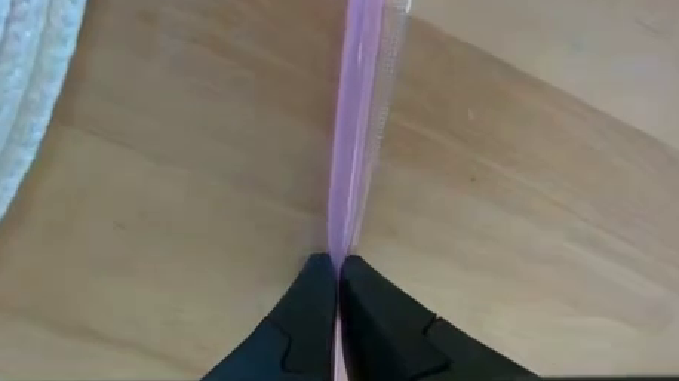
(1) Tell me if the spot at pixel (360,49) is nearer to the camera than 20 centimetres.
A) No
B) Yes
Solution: B
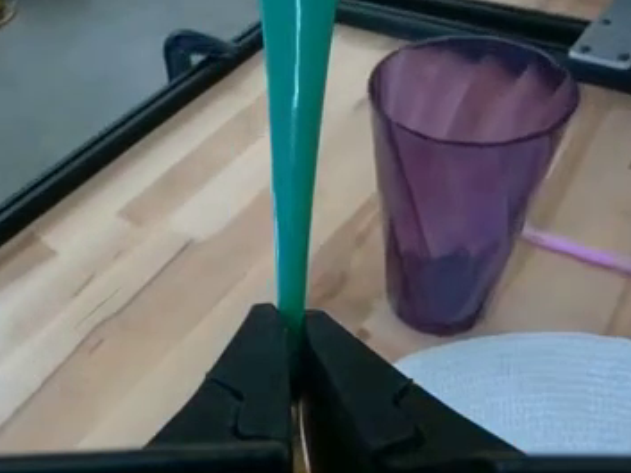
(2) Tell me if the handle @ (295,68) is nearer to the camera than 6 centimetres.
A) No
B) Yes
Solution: A
